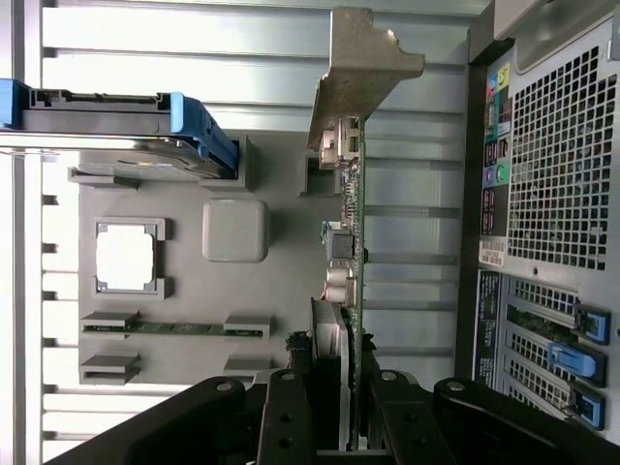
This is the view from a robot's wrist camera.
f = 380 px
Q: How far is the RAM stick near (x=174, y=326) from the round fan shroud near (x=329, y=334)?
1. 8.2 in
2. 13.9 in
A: 1
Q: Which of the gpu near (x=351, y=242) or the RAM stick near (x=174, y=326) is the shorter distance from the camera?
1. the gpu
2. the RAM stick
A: 1
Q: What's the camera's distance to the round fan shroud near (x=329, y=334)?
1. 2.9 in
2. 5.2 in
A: 2
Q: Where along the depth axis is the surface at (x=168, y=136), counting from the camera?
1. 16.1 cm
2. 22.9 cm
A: 1
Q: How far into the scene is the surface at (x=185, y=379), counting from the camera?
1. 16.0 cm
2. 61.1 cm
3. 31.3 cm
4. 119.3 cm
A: 3
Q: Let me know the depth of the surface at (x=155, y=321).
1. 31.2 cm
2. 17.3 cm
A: 1
